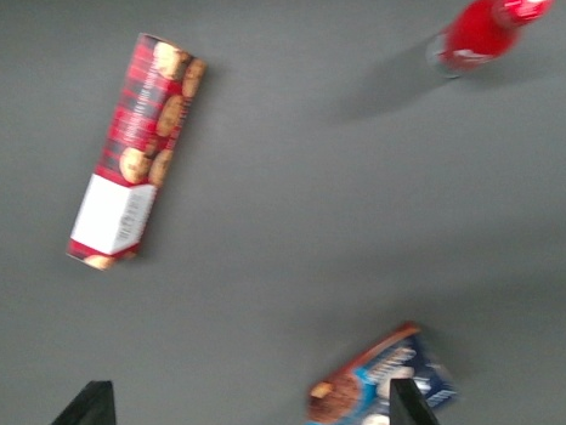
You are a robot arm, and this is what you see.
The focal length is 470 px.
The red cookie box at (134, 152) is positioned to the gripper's left.
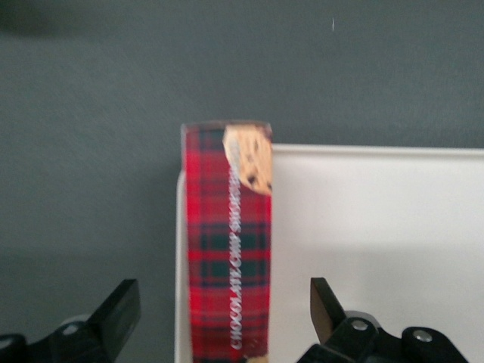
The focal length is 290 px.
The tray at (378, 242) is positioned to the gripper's right.
